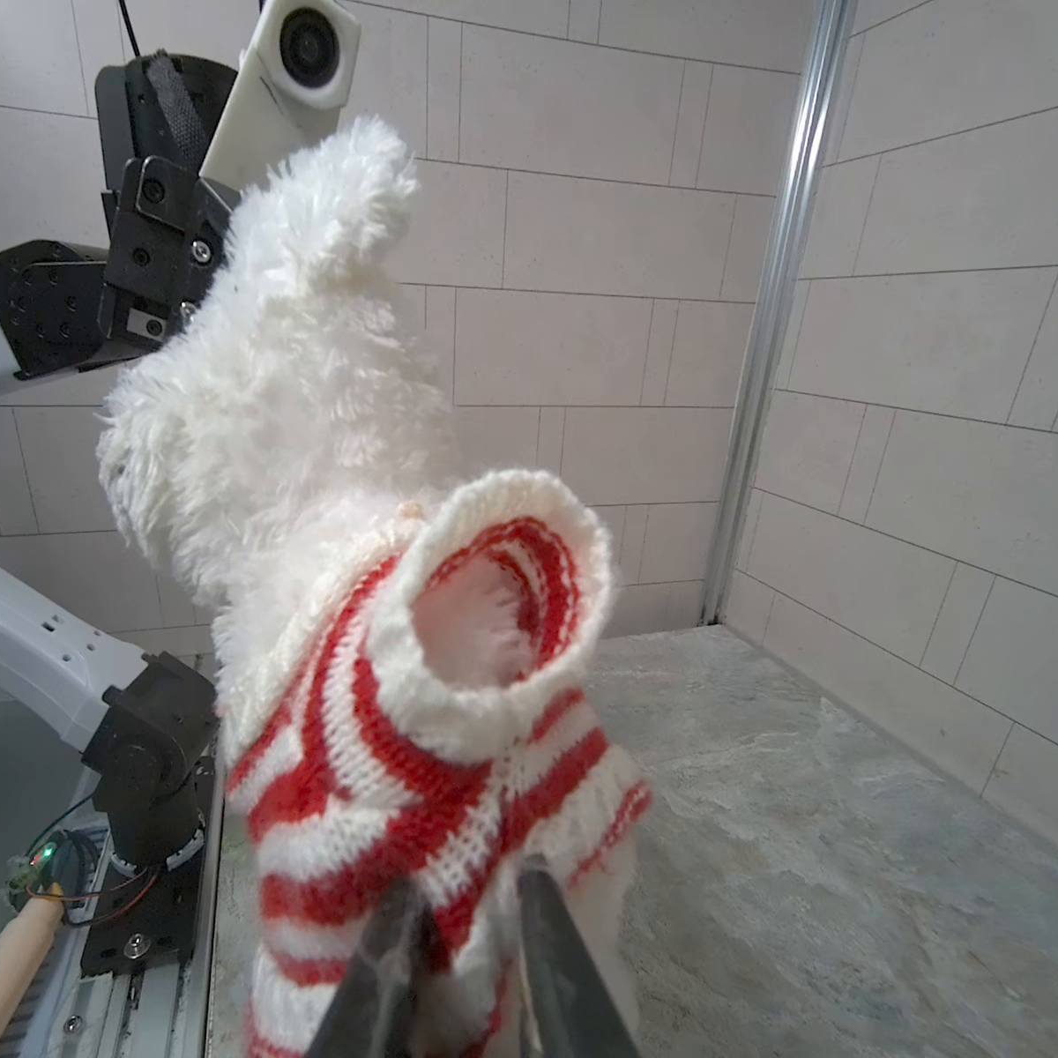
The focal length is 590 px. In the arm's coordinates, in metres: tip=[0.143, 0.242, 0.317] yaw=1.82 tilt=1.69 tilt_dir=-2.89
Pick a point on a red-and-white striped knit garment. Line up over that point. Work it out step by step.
Red-and-white striped knit garment: at (361, 809)
Where the gripper would land: (449, 911)
Error right in the image ≈ -0.014 m
Error up in the image ≈ 0.005 m
Image right, in the arm's axes = (cos(yaw), sin(yaw)) = (cos(1.82), sin(1.82)) = (-0.247, 0.969)
Image up, in the arm's axes = (-sin(yaw), cos(yaw)) = (-0.969, -0.247)
Move = error right × image right + error up × image up = -0.014 × (-0.247, 0.969) + 0.005 × (-0.969, -0.247) = (-0.001, -0.015) m
New position = tip + move = (0.143, 0.242) + (-0.001, -0.015) = (0.142, 0.227) m
Distance to move = √((-0.001)² + (-0.015)²) = 0.015 m
Lined up to begin with (within 0.02 m)? 0.015 < 0.02, so yes
